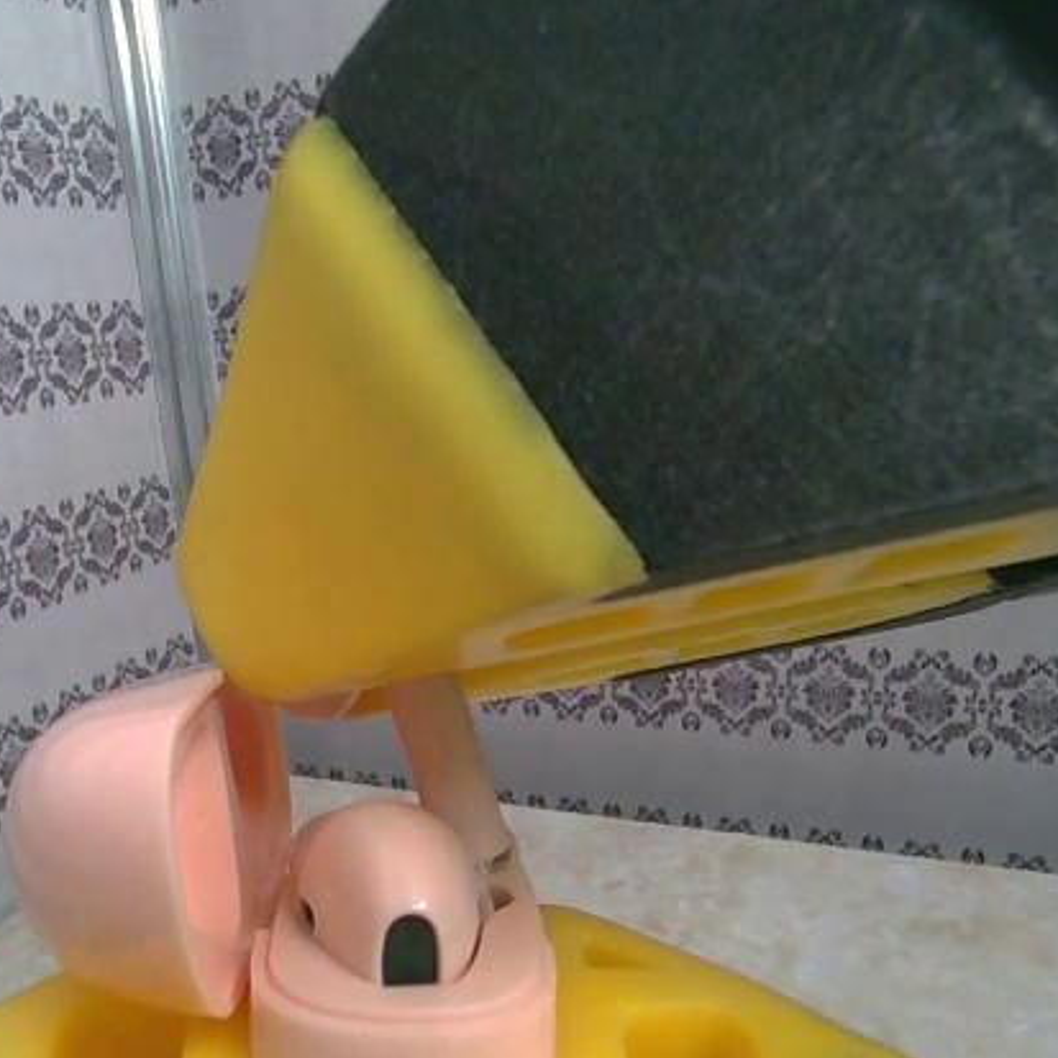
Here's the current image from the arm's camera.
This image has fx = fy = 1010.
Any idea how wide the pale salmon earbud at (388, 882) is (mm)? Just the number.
13
